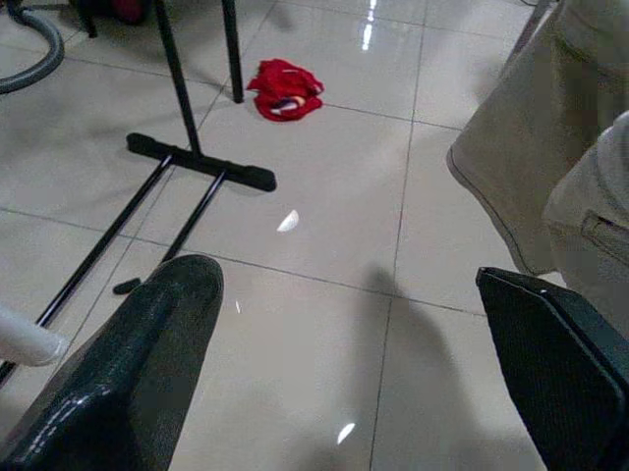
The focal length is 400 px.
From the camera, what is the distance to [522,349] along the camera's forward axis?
0.083 m

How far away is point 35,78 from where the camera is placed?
1.153 metres

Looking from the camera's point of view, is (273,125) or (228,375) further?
(273,125)

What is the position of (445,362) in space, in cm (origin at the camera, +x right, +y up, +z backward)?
(24.6, -24.6, -75.9)

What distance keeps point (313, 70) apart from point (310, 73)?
55 mm

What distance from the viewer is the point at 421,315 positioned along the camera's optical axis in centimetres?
81.0

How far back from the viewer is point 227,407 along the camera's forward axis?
0.701m

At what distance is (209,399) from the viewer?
0.707 metres

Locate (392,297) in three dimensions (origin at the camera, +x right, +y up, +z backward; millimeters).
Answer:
(156, -132, -827)

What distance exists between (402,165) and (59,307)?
33.03 inches

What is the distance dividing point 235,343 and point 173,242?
0.270 metres

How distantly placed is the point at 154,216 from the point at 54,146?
373 mm

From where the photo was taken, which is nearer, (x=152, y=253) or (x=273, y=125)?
(x=152, y=253)

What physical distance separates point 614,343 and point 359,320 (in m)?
0.750

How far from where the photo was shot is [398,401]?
2.357 feet

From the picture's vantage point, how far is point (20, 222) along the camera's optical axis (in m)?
0.892

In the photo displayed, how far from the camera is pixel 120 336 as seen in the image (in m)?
0.064

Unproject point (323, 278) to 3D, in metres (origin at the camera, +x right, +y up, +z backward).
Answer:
(0.014, -0.094, -0.847)

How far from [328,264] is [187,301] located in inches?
31.05

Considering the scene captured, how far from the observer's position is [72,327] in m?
0.767

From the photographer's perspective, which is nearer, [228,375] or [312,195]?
[228,375]
